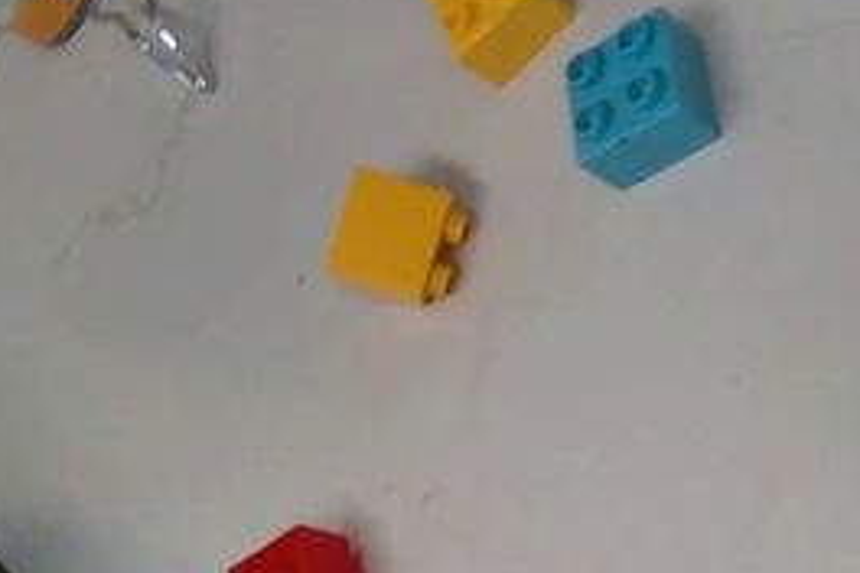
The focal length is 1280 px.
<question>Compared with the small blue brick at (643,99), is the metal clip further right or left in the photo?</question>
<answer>Left</answer>
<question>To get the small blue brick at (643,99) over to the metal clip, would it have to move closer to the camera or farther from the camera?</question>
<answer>Farther</answer>
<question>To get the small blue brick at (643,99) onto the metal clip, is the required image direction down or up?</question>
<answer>Up</answer>
